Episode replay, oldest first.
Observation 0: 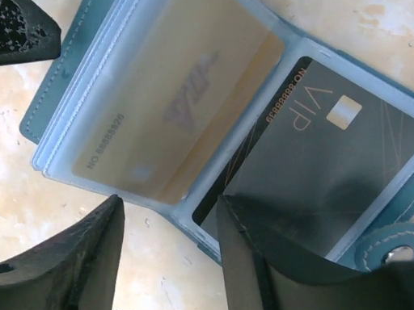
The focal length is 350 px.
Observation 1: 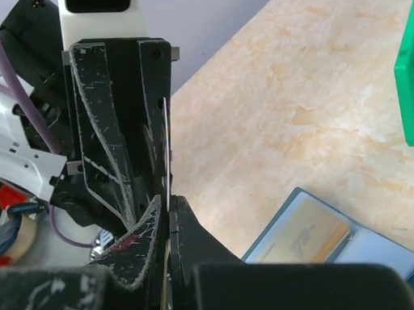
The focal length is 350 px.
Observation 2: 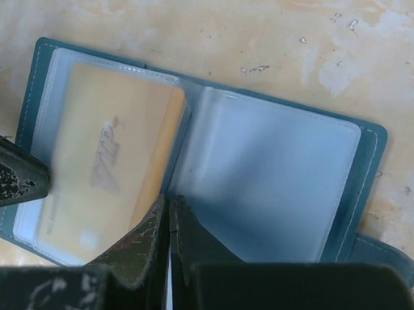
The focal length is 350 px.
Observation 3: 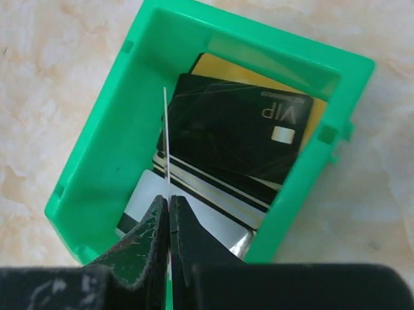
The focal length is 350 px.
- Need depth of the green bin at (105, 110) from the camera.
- around 186 millimetres
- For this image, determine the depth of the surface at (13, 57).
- around 327 millimetres
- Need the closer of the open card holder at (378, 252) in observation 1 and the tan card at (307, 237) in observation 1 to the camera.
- the open card holder
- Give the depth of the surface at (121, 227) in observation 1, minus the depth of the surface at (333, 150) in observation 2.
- 382 millimetres
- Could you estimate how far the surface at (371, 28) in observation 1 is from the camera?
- around 456 millimetres
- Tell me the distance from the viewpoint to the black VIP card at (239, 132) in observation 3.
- around 208 millimetres
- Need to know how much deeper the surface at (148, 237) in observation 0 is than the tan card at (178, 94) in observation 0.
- around 55 millimetres
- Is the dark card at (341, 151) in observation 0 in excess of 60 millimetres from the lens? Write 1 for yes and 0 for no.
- 1
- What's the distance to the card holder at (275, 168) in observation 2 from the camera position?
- around 141 millimetres
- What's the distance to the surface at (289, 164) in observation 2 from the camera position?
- around 140 millimetres
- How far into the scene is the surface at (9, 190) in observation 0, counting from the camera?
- around 202 millimetres
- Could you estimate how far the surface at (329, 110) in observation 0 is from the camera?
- around 140 millimetres
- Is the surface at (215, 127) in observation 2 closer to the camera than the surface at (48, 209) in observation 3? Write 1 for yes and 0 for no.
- 1
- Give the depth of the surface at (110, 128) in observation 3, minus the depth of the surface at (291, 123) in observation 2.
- 54 millimetres
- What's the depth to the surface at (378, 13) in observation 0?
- around 139 millimetres
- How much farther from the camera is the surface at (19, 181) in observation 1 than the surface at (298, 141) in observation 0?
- 293 millimetres
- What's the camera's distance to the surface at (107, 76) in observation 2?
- around 152 millimetres
